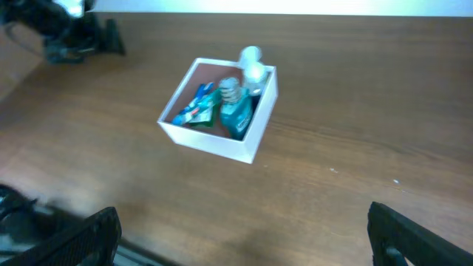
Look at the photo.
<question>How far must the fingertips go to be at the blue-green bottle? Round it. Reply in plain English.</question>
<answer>I estimate 33cm.</answer>
